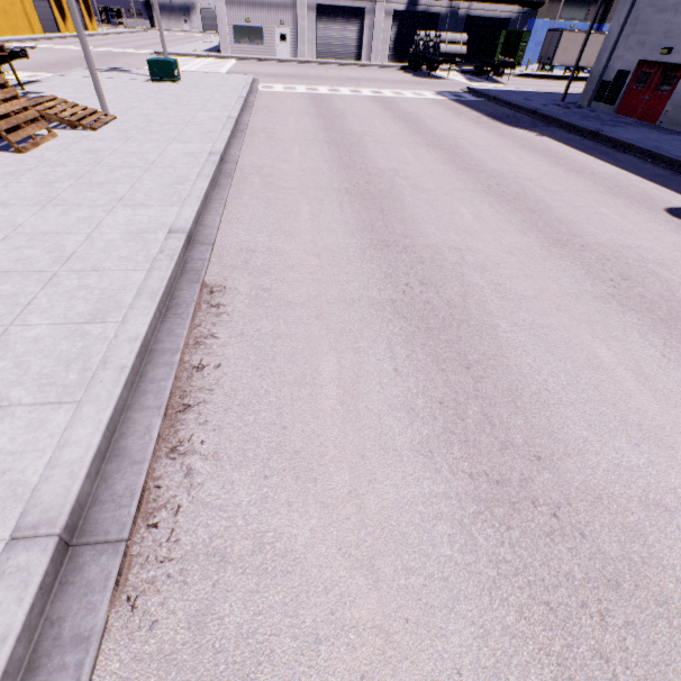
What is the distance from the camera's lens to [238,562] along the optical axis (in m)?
2.77

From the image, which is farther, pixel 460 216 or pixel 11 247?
pixel 460 216

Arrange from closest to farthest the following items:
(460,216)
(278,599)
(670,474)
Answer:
(278,599) < (670,474) < (460,216)

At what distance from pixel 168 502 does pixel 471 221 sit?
307 inches

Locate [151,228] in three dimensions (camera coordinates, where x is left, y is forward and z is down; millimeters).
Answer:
(3361, 6329, -1987)

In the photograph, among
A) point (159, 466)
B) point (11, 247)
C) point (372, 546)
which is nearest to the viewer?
point (372, 546)

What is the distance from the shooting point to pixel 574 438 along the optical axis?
12.6 ft

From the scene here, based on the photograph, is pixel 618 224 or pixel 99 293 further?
pixel 618 224

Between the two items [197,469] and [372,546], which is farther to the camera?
[197,469]

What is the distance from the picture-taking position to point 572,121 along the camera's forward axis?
676 inches

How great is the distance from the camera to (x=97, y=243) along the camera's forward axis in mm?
5822

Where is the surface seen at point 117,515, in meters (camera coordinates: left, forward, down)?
(1.81, 2.90, 1.41)

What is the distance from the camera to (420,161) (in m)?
11.6

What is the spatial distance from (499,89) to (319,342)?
30.7 m

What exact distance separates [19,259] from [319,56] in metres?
45.1

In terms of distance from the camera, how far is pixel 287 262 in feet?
20.5

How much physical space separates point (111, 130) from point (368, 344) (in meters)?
12.0

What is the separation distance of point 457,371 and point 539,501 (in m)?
1.65

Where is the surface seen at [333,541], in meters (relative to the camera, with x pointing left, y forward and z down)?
(0.06, 2.92, 1.63)

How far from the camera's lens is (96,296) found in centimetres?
475

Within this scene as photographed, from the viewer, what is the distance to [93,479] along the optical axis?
3.05m

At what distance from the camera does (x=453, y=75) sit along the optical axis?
35.6 meters

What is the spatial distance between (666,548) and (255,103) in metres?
21.2
